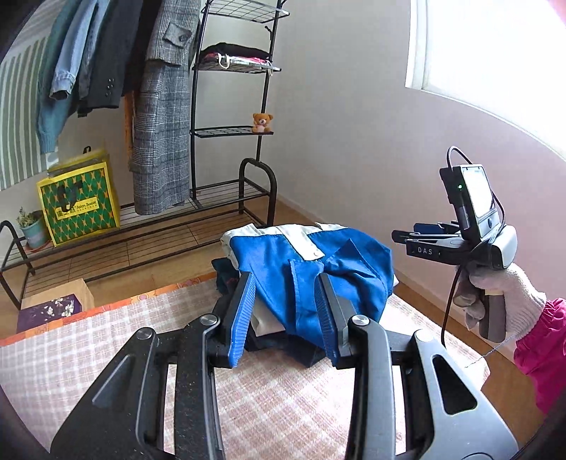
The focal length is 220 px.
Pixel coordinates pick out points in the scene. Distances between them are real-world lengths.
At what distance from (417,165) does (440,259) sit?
31.61 inches

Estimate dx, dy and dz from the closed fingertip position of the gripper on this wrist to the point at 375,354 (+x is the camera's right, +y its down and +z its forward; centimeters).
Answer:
(2.9, 0.7, -7.4)

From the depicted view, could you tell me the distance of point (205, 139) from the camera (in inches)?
45.39

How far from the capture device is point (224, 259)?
435mm

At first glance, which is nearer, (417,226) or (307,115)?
(417,226)

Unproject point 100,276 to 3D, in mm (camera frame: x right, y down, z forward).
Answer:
(-780, 222, 665)

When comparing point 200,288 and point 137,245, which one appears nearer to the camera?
point 200,288

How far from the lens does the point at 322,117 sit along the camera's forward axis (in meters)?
1.13

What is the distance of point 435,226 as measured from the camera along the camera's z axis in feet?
0.85

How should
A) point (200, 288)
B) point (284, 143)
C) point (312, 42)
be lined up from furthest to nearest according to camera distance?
point (284, 143)
point (312, 42)
point (200, 288)

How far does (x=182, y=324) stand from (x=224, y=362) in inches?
13.78

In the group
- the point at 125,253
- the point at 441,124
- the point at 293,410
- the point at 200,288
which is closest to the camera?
the point at 293,410

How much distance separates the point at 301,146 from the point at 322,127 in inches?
8.04

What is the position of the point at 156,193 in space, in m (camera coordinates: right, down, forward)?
(-0.417, -0.100, 0.622)

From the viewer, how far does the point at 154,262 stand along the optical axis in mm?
866

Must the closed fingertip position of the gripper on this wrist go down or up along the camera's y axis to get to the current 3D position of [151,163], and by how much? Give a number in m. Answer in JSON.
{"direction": "up", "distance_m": 0.222}

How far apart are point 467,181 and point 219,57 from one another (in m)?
0.83

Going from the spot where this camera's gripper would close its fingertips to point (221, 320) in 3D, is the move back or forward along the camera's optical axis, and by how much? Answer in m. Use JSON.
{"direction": "back", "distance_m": 0.052}

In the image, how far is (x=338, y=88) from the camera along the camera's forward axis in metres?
0.99

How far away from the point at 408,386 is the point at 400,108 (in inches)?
40.99

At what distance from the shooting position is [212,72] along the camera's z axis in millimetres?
954

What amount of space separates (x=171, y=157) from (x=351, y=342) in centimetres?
75.5

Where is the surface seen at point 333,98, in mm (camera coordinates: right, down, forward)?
(271, -688, 1037)

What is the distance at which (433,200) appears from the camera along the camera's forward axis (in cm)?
77.9

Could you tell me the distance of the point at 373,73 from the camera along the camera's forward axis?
80.8 centimetres

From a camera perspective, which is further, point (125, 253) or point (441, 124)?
point (125, 253)

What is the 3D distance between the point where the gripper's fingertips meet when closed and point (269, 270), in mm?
225
